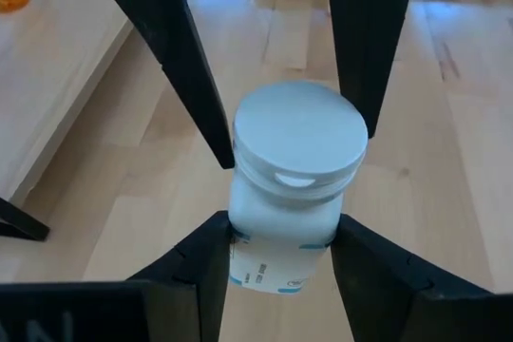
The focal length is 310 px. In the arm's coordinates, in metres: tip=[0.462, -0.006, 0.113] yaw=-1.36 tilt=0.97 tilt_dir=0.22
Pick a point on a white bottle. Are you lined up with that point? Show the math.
White bottle: pixel (294, 190)
Where the gripper would land if it went straight down: (285, 227)
Gap right in the picture ≈ 0.001 m
Gap up in the picture ≈ -0.004 m
Picture right, in the arm's axes = (cos(yaw), sin(yaw)) = (cos(-1.36), sin(-1.36)) = (0.209, -0.978)
Picture up, in the arm's axes = (-sin(yaw), cos(yaw)) = (0.978, 0.209)
Move = gap right × picture right + gap up × picture up = 0.001 × (0.209, -0.978) + (-0.004) × (0.978, 0.209) = (-0.004, -0.002) m
Target = tip + move = (0.462, -0.006) + (-0.004, -0.002) = (0.458, -0.008) m
Distance to move = √((-0.004)² + (-0.002)²) = 0.004 m
Lined up (within 0.02 m)? 0.004 < 0.02, so yes
